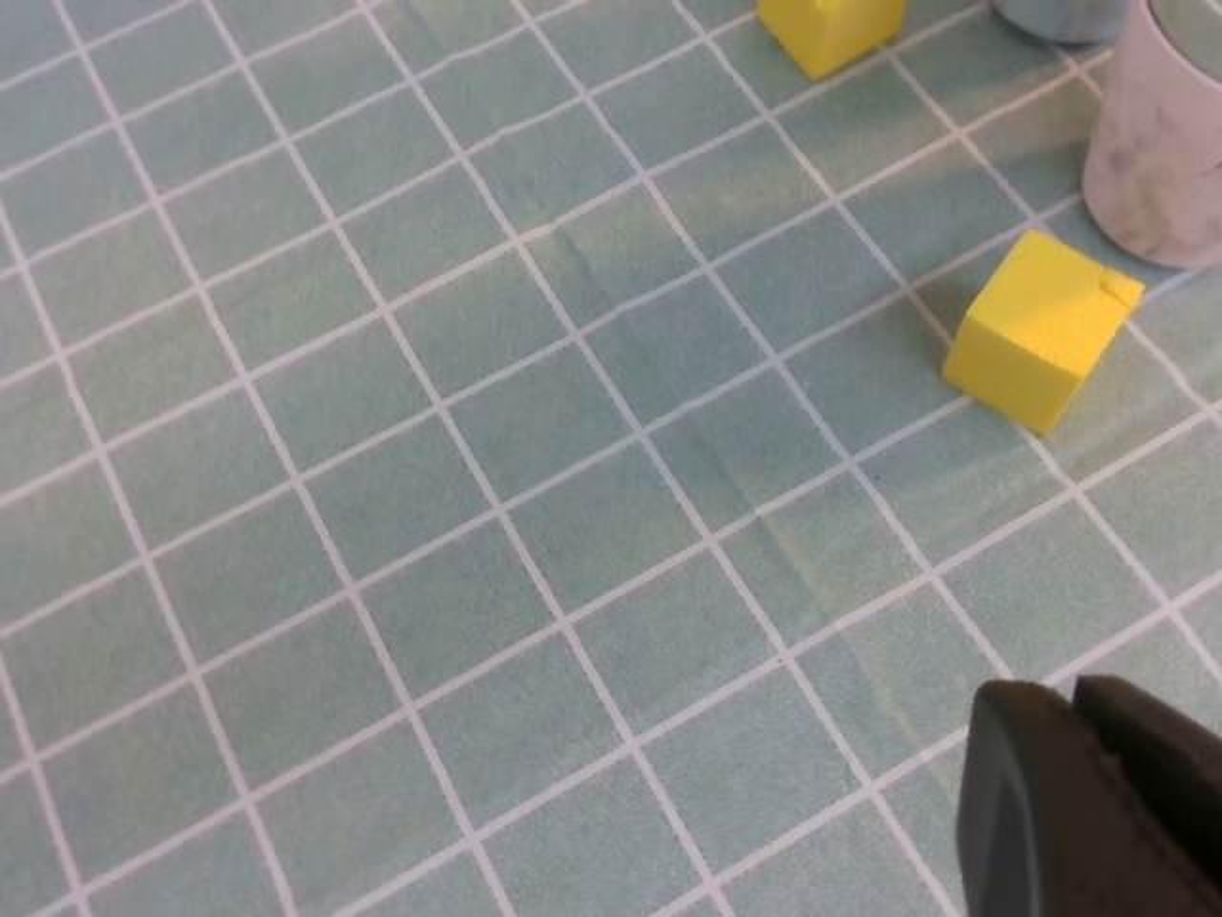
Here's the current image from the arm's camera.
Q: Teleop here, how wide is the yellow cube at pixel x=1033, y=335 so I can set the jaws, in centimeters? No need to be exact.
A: 3 cm wide.
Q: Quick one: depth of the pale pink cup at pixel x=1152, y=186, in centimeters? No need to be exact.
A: About 33 cm from the camera.
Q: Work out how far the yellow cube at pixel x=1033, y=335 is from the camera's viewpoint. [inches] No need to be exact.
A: Somewhere near 12 in.
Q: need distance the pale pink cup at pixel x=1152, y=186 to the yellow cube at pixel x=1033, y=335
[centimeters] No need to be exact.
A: The distance is about 6 cm.
